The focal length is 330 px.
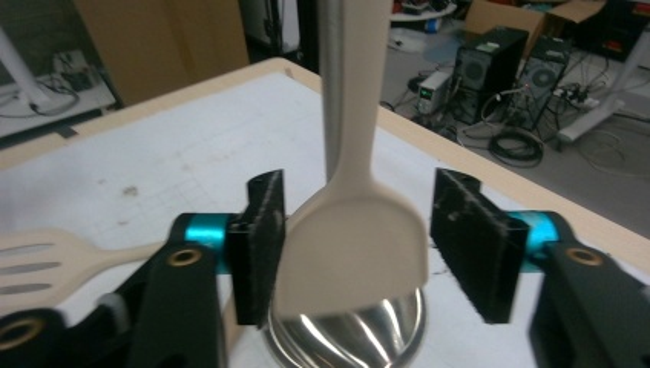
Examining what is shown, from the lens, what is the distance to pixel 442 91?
1646 mm

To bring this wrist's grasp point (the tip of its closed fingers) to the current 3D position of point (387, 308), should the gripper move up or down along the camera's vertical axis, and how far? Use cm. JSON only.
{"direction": "down", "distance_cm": 10.1}

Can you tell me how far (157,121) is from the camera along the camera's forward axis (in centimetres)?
54.5

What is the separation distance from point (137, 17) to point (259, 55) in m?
0.861

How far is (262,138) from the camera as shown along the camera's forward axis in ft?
1.625

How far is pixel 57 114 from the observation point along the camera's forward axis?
1.708 meters

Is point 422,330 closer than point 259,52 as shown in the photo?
Yes

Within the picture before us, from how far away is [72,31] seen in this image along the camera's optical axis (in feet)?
6.657

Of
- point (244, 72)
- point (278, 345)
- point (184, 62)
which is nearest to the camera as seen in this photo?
point (278, 345)

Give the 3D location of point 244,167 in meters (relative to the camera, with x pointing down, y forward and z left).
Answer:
(-0.020, 0.446, 0.108)

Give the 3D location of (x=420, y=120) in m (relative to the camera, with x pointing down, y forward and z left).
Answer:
(-0.317, 1.690, -0.483)

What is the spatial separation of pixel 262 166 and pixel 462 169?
261 mm

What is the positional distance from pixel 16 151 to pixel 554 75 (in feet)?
5.692

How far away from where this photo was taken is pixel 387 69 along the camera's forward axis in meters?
2.184

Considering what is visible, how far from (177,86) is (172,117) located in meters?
1.469

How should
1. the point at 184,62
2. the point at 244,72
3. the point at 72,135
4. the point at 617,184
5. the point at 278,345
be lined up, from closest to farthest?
the point at 278,345 < the point at 72,135 < the point at 244,72 < the point at 617,184 < the point at 184,62

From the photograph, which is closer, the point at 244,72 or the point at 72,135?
the point at 72,135

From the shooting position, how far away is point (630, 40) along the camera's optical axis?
2.051 metres

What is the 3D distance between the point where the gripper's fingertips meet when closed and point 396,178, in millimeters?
316

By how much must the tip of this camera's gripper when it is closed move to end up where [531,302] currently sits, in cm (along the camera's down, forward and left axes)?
(9.9, 17.8, -17.2)

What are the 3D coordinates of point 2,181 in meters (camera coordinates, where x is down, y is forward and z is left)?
(-0.002, 0.447, 0.437)

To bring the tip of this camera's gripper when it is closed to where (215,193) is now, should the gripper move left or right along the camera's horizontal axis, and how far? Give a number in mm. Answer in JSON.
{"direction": "left", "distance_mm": 145}

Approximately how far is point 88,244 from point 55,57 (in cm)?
222.9

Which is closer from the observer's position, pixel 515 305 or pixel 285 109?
pixel 515 305

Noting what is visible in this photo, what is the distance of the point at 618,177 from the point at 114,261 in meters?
1.709

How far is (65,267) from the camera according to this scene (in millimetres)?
316

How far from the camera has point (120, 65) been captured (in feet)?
5.393
